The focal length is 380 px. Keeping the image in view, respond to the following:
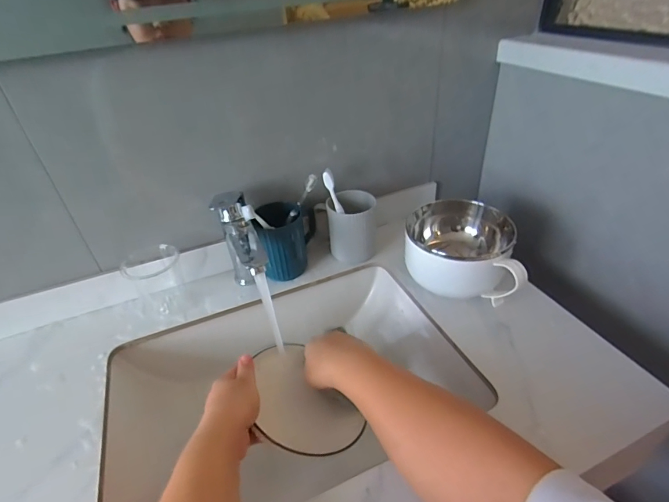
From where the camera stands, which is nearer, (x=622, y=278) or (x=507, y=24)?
(x=622, y=278)

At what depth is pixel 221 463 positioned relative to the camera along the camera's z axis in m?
0.36

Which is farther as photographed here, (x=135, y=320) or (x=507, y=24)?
(x=507, y=24)

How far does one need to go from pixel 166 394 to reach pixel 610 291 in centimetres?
71.0

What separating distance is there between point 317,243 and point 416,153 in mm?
254

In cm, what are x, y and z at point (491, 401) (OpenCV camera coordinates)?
(18.8, 18.1, 46.0)

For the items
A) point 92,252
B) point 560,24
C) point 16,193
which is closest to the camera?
point 16,193

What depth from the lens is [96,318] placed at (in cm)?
59.5

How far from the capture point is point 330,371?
45.8cm

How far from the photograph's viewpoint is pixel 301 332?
2.154 ft

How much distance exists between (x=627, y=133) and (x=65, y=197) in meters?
0.76

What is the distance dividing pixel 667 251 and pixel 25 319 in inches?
36.51

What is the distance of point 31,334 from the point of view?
579 mm

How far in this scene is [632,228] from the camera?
54.4 centimetres

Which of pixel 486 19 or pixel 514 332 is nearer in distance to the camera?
pixel 514 332

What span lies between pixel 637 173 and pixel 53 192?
2.565ft

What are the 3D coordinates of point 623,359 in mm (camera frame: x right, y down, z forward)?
(367, 138, 486)

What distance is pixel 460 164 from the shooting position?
772 millimetres

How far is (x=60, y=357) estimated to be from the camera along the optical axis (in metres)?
0.54

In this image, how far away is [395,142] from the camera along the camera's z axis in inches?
27.80

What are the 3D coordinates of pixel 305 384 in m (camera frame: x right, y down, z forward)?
(-0.041, 0.184, 0.528)

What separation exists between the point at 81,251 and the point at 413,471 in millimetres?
538

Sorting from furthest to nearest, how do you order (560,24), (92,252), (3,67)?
(560,24)
(92,252)
(3,67)
